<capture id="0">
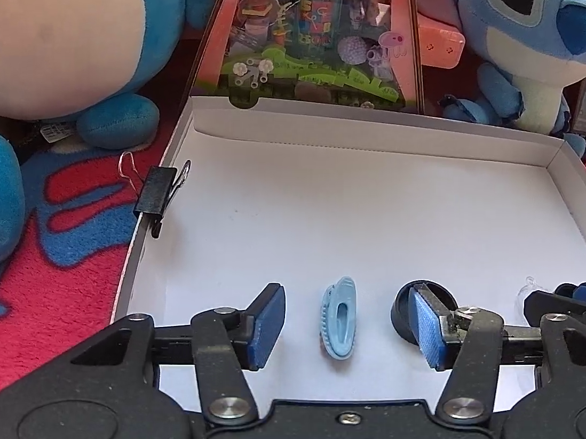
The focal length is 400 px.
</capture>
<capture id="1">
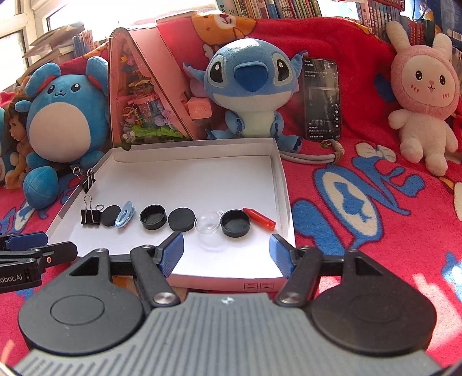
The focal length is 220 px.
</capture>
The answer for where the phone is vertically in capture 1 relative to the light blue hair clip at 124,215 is up.
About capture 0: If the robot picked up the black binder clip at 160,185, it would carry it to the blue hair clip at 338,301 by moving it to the right in the frame.
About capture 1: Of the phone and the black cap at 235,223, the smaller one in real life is the black cap.
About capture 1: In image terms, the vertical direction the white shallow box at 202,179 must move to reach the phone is up.
